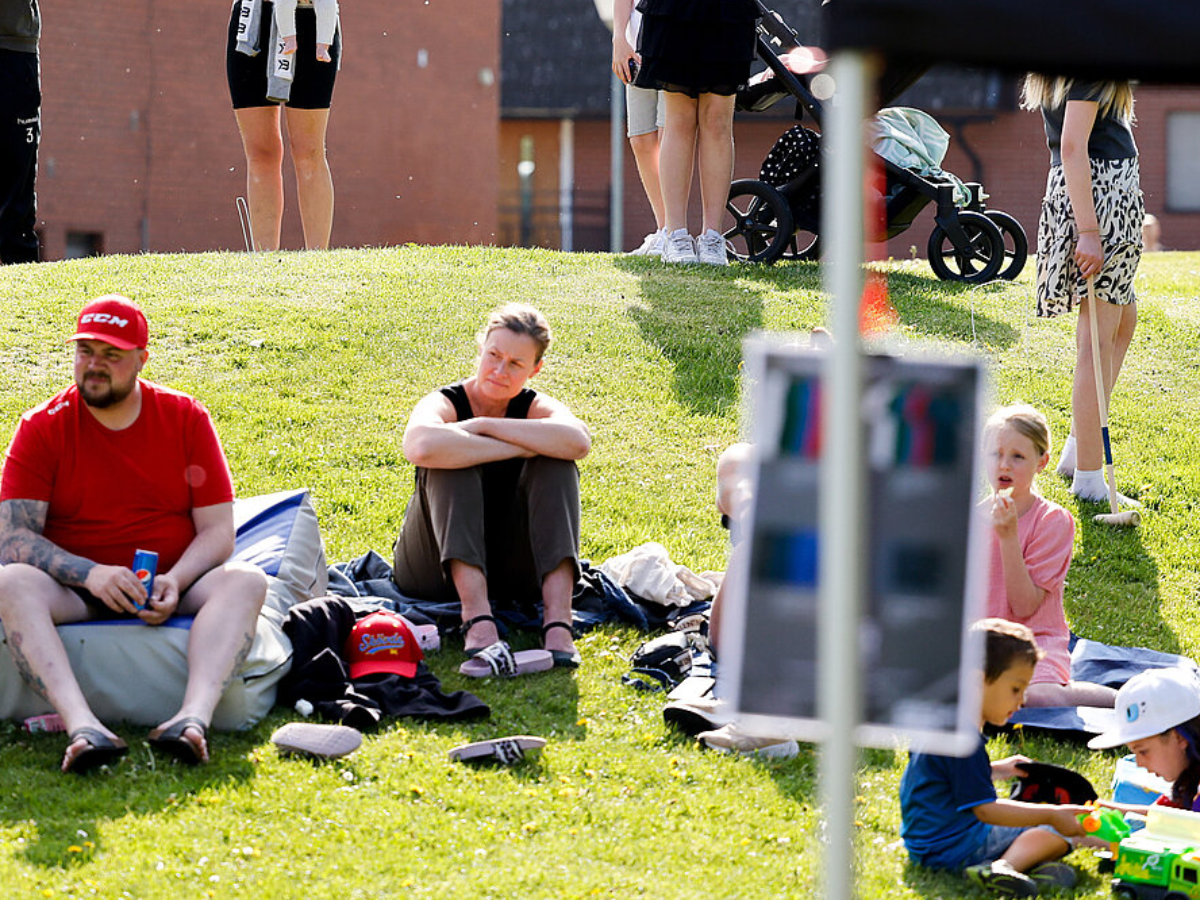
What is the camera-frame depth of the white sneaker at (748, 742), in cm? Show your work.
Edges: (701, 733), (799, 752)
True span across the line of sight ~ 29.1 cm
Span in pixels = sqrt((799 - 701)**2 + (752 - 733)**2) = 100 px
Focal length ~ 4450 px
Distance = focal length * true span / span in pixels = 4450 * 29.1 / 100 = 1295.0 cm
